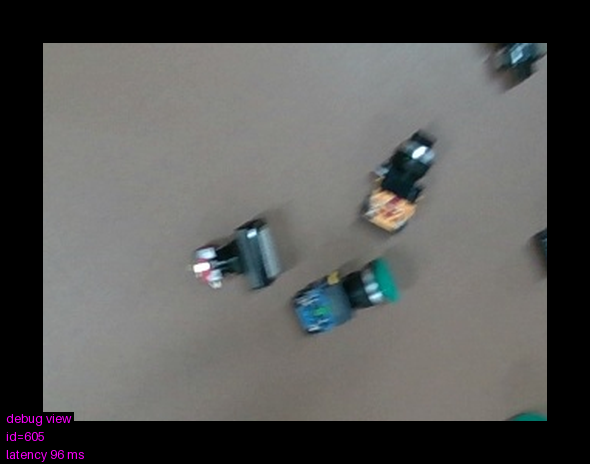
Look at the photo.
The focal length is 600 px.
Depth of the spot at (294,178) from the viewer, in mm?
479 mm.
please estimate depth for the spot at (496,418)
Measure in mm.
503 mm.
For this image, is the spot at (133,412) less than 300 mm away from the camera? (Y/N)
N.
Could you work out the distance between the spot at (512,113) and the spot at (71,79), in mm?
346 mm.
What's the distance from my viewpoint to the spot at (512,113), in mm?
461 mm.
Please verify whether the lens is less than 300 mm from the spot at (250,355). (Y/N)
N.
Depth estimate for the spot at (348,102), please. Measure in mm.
467 mm.
